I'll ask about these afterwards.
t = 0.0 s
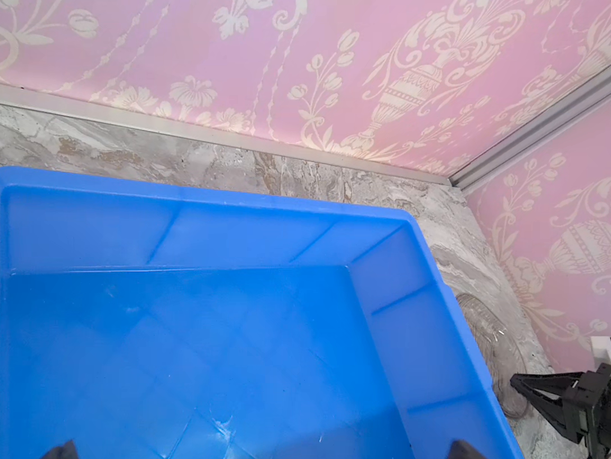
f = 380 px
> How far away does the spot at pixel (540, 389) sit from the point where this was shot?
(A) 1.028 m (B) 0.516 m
B
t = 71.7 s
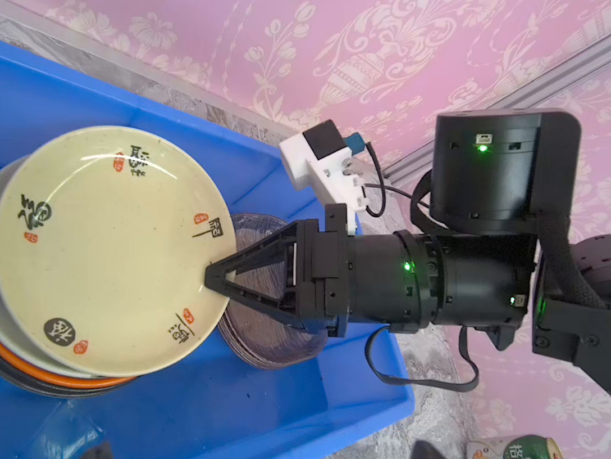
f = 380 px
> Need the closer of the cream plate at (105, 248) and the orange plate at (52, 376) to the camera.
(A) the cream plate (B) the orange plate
B
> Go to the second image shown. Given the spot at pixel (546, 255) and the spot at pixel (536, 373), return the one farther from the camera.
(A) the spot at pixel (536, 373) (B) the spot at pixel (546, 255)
A
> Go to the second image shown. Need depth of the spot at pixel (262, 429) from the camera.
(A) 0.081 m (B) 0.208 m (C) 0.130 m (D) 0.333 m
D
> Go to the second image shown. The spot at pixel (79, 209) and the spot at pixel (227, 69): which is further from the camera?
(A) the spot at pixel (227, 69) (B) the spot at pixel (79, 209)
A
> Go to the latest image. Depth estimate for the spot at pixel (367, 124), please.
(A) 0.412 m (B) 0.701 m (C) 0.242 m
B
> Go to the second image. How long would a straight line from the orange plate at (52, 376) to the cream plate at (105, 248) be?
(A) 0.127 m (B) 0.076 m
B
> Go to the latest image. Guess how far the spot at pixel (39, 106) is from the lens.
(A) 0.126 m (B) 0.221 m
B
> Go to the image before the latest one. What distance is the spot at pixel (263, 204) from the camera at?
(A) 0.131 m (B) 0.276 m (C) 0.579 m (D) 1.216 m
B
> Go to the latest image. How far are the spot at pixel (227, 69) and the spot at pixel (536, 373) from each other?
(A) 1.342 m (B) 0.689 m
B
